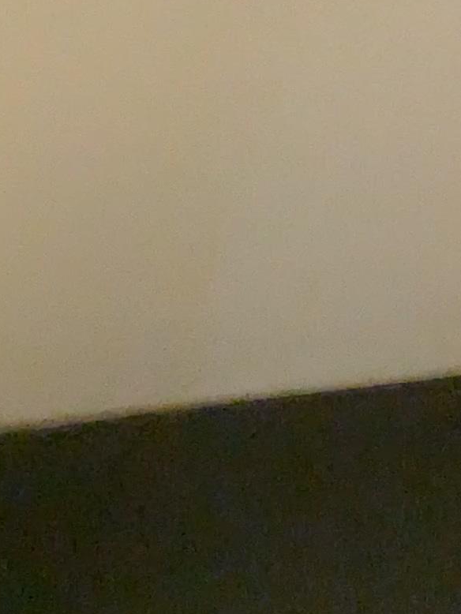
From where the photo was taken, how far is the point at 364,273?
1.56 metres

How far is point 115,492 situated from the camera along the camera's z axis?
60.9 inches

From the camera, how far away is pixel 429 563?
1.56 m

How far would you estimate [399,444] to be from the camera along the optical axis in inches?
66.5

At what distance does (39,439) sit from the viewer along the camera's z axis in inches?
61.9

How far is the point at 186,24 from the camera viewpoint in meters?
1.20

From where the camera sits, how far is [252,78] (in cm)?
127

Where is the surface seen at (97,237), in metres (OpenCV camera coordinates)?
(-0.15, -0.08, 1.38)

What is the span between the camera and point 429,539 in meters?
1.59

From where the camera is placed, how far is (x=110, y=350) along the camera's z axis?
1.53m
